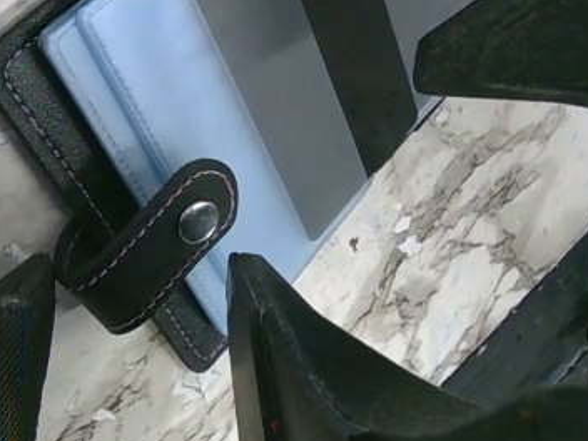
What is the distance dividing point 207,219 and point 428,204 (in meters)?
0.12

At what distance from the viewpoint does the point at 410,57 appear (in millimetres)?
209

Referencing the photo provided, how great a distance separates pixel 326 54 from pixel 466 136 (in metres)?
0.10

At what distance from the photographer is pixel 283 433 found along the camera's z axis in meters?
0.09

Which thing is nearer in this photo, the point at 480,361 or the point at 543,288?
the point at 480,361

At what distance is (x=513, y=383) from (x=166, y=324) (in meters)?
0.22

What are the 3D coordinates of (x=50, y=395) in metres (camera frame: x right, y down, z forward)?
(-0.056, 0.040, 0.161)

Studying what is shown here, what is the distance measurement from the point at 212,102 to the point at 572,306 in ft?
0.91

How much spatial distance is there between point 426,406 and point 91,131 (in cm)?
9.1

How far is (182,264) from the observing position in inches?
5.89

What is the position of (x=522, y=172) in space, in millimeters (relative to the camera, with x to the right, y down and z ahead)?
(88, -19, 301)

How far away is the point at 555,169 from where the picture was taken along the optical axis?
0.32m

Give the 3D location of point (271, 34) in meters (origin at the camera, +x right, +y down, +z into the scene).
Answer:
(-0.006, -0.043, 0.166)

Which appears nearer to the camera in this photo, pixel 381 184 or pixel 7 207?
pixel 7 207

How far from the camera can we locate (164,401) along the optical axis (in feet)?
0.62

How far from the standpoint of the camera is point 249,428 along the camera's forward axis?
0.12 m

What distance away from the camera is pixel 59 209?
0.15m

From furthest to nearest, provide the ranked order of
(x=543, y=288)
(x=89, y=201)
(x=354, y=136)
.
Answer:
(x=543, y=288) → (x=354, y=136) → (x=89, y=201)

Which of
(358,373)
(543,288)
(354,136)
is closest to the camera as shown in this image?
(358,373)

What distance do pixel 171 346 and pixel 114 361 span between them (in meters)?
0.02

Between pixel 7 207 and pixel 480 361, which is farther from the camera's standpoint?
pixel 480 361

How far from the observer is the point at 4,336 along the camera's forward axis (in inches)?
3.84

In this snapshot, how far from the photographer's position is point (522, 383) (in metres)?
0.36
